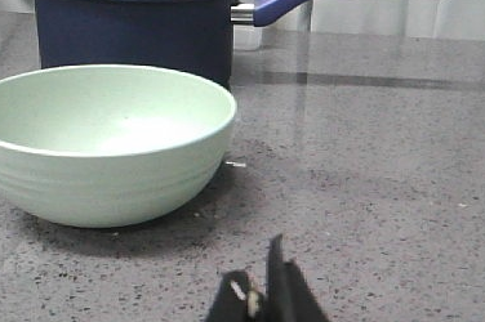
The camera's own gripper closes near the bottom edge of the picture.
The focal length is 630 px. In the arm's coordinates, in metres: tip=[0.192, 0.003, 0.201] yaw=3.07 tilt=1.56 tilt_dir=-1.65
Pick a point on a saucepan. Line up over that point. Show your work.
Saucepan: pixel (133, 9)
Where the gripper would land: below the picture
Error right in the picture ≈ -0.086 m
Error up in the picture ≈ 0.351 m
Picture right, in the arm's axes = (cos(yaw), sin(yaw)) = (cos(3.07), sin(3.07)) = (-0.997, 0.072)
Picture up, in the arm's axes = (-sin(yaw), cos(yaw)) = (-0.072, -0.997)
Move = error right * picture right + error up * picture up = -0.086 * (-0.997, 0.072) + 0.351 * (-0.072, -0.997) = (0.060, -0.356) m
Target = tip + move = (0.192, 0.003) + (0.060, -0.356) = (0.252, -0.353) m
Length of the move = sqrt(0.060^2 + (-0.356)^2) = 0.361 m
Lined up before moving (within 0.02 m)? 0.361 >= 0.02, so no
